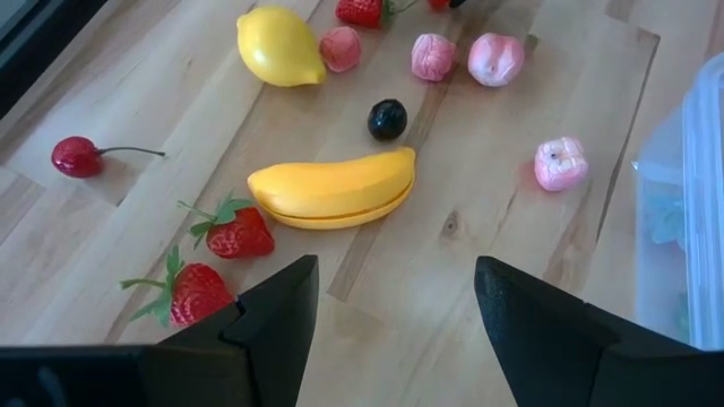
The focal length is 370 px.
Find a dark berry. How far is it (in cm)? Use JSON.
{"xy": [386, 119], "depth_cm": 21.5}
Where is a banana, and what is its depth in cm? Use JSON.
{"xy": [334, 189], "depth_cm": 18.9}
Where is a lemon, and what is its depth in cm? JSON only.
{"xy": [278, 45], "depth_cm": 20.7}
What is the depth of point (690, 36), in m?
0.262
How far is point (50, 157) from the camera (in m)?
0.219
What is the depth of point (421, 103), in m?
0.239
